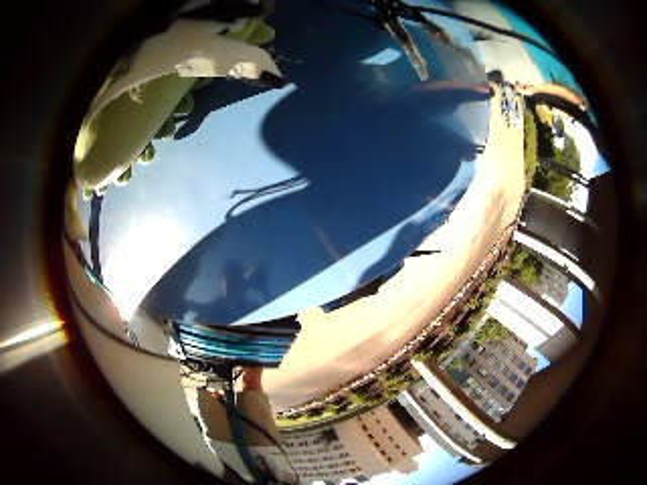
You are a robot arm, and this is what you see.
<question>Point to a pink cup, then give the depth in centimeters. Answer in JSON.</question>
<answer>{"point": null, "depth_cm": null}</answer>
<question>Is it the case that the teal strip at pixel [233, 336] is closer to the camera than the surface at [336, 95]? Answer in JSON.</question>
<answer>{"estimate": false}</answer>
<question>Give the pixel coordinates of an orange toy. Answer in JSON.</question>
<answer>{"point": null}</answer>
